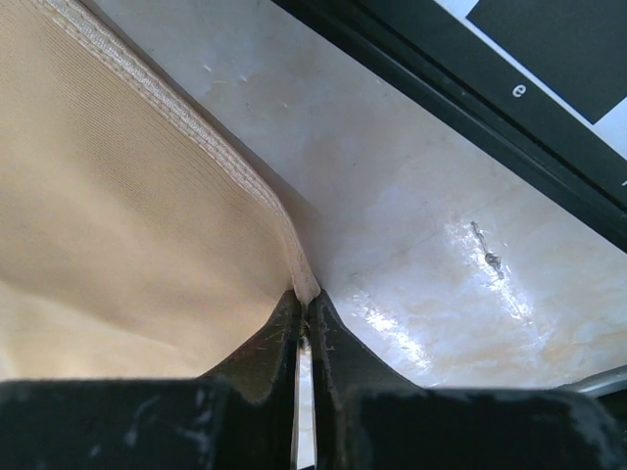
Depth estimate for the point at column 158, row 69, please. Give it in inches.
4.1 inches
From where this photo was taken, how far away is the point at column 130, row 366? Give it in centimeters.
18.7 centimeters
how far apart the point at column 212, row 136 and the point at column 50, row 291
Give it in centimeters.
9.9 centimeters
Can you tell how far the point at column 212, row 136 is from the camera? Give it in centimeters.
11.3 centimeters
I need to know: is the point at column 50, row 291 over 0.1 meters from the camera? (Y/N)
Y
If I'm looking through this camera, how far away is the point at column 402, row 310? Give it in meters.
0.152 meters
